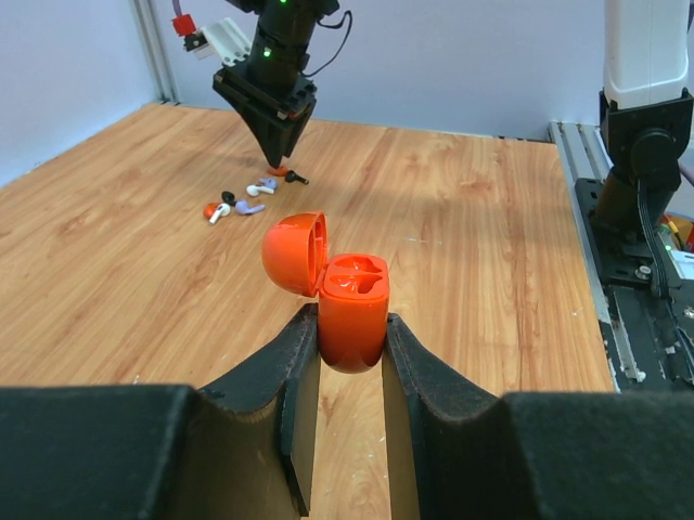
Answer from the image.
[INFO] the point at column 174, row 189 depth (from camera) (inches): 21.2
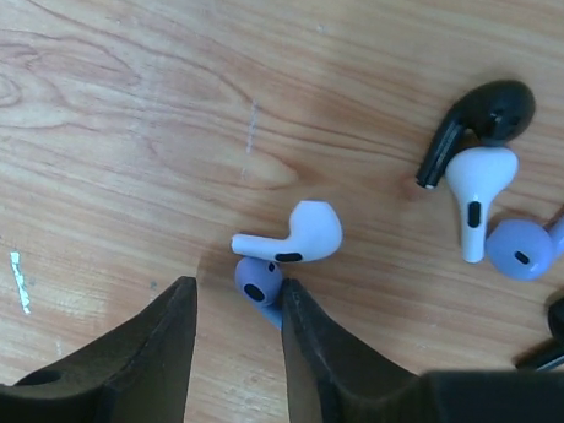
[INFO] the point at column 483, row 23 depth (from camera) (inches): 4.5
